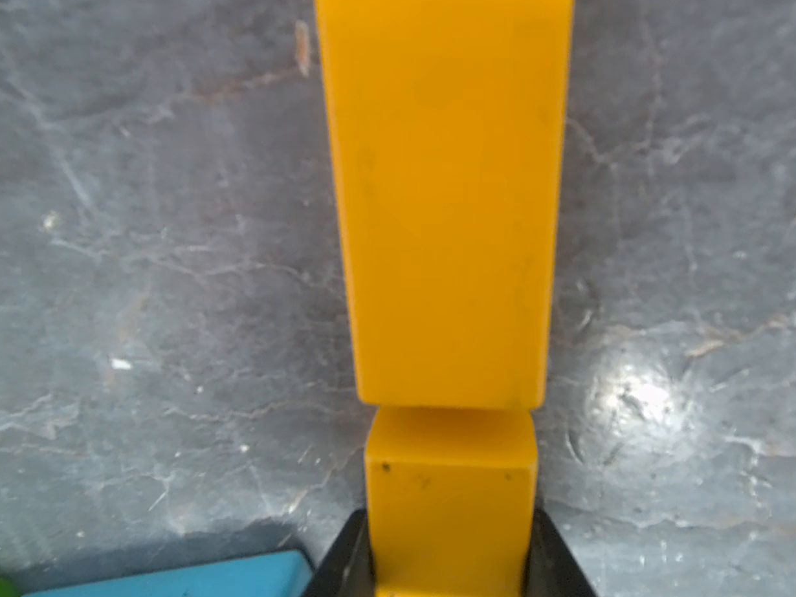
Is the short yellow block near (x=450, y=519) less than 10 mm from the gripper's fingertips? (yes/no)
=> no
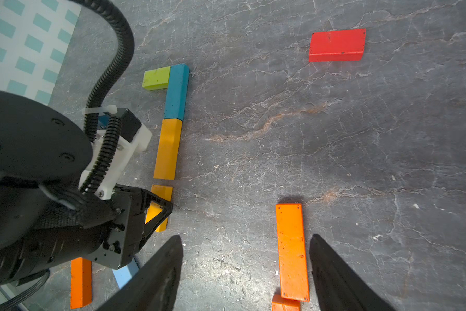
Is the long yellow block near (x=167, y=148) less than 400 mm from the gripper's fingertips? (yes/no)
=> yes
